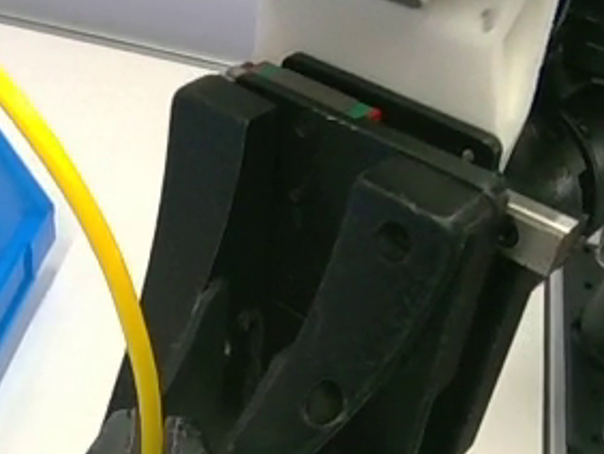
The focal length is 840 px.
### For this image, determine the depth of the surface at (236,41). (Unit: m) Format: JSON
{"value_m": 0.861}

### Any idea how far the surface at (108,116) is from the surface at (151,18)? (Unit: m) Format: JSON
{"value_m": 0.172}

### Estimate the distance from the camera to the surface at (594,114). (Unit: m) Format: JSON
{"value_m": 0.206}

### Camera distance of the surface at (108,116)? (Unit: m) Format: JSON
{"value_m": 0.728}

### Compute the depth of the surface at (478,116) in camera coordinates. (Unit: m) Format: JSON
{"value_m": 0.161}

